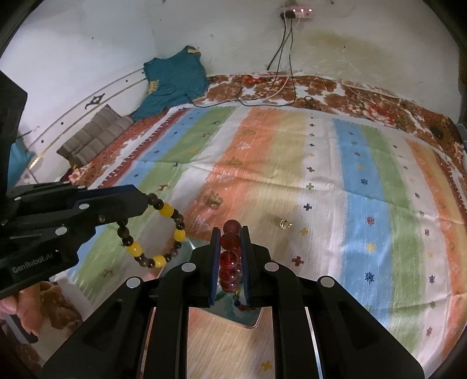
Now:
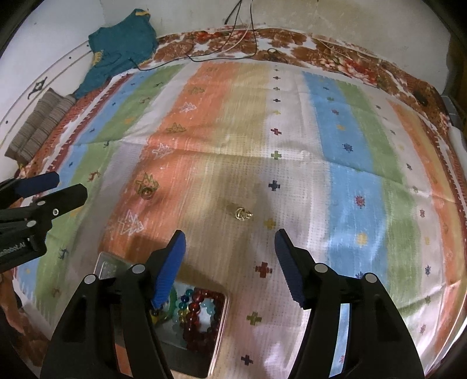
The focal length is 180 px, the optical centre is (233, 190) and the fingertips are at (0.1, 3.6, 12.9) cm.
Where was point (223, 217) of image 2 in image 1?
[271, 226]
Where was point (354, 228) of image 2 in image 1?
[364, 239]
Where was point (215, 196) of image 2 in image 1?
[266, 212]
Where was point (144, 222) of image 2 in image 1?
[210, 225]
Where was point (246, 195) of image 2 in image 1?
[287, 213]
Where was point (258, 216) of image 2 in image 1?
[295, 226]
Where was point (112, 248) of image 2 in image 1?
[181, 240]
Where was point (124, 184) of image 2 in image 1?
[193, 197]
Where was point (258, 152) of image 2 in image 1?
[297, 184]
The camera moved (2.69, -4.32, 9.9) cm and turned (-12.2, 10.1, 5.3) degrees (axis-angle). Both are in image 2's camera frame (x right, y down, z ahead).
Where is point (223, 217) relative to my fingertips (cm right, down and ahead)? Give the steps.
Same point in image 1: (271, 226)
Lens distortion: small
Corrected for the turn = (271, 226) rotated by (12.2, -10.1, -5.3) degrees = (240, 185)
Disparity in y = 185 - 217 = -32 px
Pixels from centre = 185 - 190 = -5 px
Depth = (focal length × move down - pixels from centre × move ahead) / disparity = (180 × (-4.32) - (-5) × 9.9) / (-32) = (-777.6 - (-49.5)) / (-32) = -728.1 / (-32) = 22.8 cm
Right of the camera = (x - centre x) × depth / focal length = (223 - 233) × 22.8 / 180 = -1.3 cm
Down from the camera = (y - centre y) × depth / focal length = (217 - 190) × 22.8 / 180 = 3.4 cm
From the fingertips = (right, down, depth) - fingertips = (-1.3, 3.4, 22.8) - (0.1, 3.6, 12.9) = (-1.4, -0.2, 9.9) cm
Between the fingers? no
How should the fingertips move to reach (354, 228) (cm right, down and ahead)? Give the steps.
Same point in image 1: (364, 239)
Lens distortion: too large to triangulate
Estimated depth ≈ 20.6 cm
Right of the camera ≈ 17.0 cm
Down from the camera ≈ 5.3 cm
From the fingertips = (right, down, depth) - fingertips = (17.0, 5.3, 20.6) - (0.1, 3.6, 12.9) = (16.9, 1.7, 7.7) cm
Between the fingers? no
